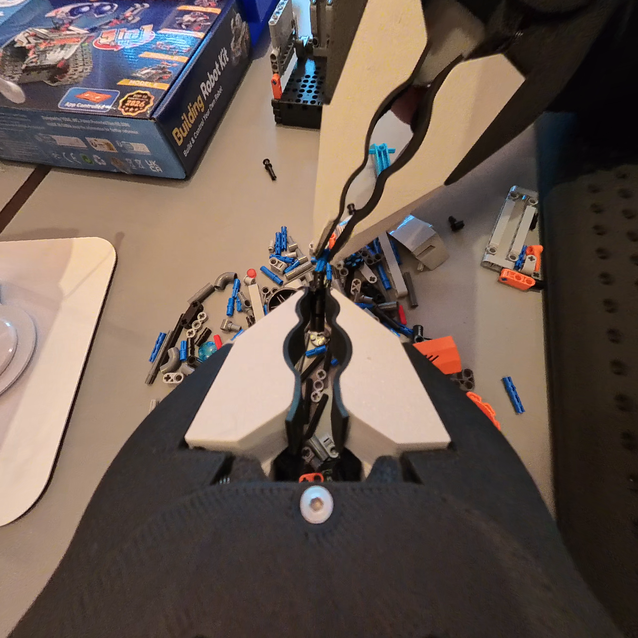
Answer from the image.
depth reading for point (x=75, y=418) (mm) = 197
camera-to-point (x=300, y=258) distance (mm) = 228
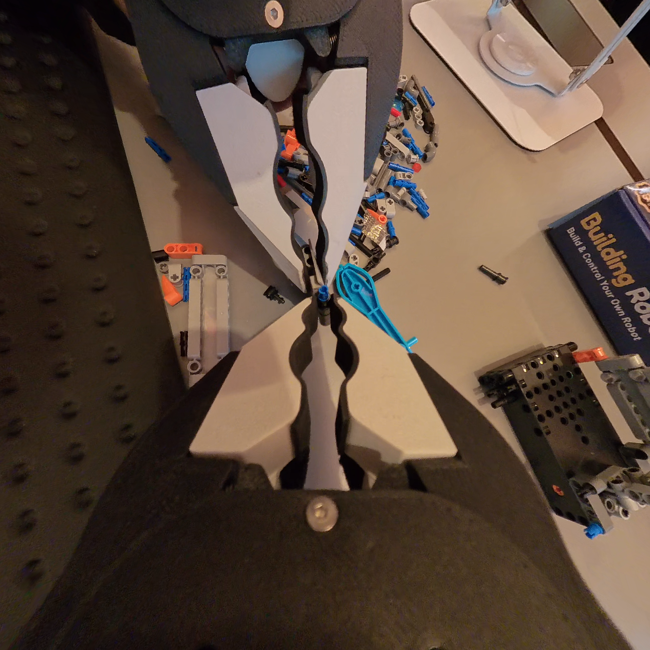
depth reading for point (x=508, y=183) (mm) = 272
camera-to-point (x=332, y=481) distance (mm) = 172
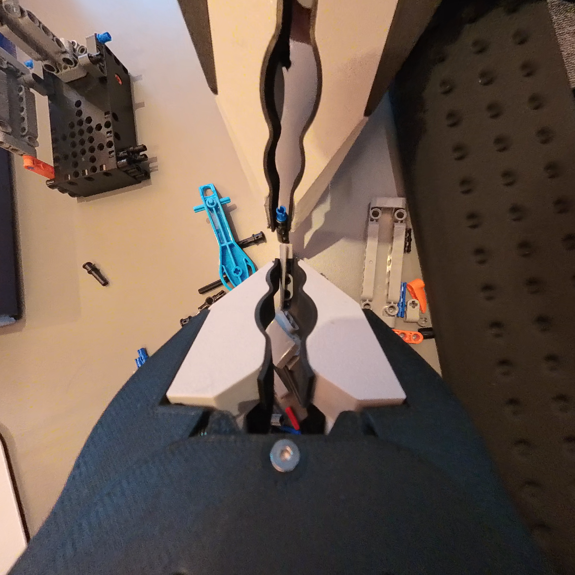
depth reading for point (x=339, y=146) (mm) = 102
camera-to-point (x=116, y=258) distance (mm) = 206
